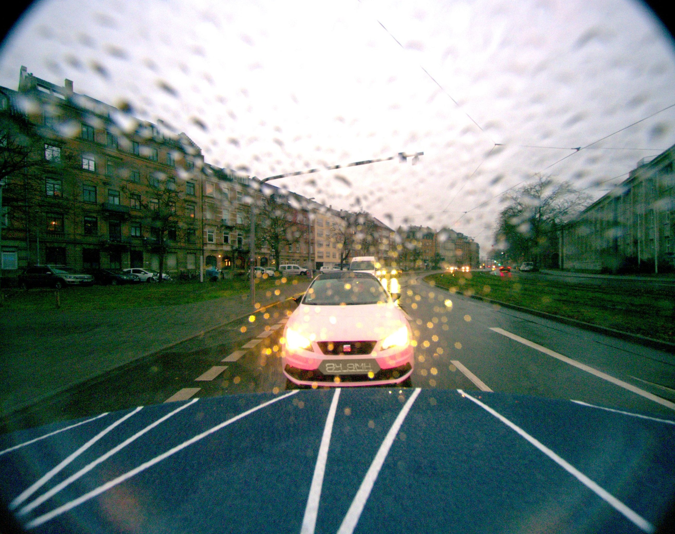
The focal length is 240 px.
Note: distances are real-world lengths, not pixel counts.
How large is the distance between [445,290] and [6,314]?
19.0 meters

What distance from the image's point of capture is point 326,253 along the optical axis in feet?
203

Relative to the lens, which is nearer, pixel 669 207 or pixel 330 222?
pixel 669 207

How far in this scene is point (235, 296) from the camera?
13185 millimetres

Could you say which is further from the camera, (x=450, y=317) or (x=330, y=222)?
(x=330, y=222)

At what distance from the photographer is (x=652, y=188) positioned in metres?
27.7

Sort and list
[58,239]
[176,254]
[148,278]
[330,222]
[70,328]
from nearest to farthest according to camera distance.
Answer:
[70,328] < [148,278] < [58,239] < [176,254] < [330,222]

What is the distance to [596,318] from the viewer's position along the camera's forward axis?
6.49m

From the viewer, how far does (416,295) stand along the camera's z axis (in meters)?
13.1

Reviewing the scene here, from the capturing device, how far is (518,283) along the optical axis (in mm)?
17629

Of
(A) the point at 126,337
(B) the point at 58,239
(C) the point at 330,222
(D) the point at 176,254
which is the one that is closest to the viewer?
(A) the point at 126,337

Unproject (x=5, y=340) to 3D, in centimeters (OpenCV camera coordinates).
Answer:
(-764, 162, 544)

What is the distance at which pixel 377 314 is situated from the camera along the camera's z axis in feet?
11.9

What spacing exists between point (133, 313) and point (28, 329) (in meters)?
2.39

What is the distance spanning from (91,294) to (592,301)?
24942 mm

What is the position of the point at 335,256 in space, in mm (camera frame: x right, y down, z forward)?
(-965, -3743, 67662)

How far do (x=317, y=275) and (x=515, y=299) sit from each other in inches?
1029

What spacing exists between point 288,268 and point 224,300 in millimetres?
24418

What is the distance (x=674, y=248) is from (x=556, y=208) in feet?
72.3

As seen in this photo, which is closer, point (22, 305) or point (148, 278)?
point (22, 305)

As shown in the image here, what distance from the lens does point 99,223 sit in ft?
88.0

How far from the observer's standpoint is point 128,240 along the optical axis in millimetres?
28777

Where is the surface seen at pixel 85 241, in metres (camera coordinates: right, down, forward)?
(-27.64, -3.06, 25.81)
